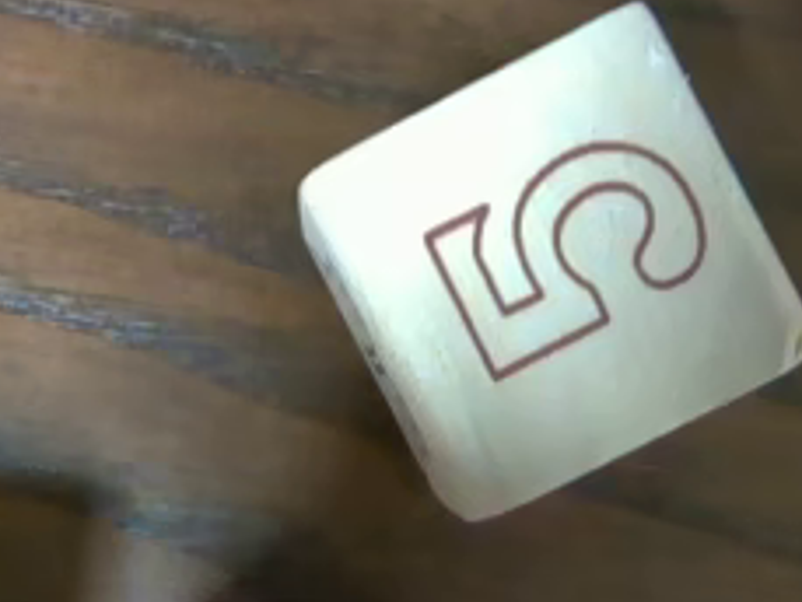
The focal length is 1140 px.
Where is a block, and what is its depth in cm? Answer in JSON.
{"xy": [534, 229], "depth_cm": 8.4}
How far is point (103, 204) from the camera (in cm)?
11.7
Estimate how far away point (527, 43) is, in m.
0.11
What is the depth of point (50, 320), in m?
0.12
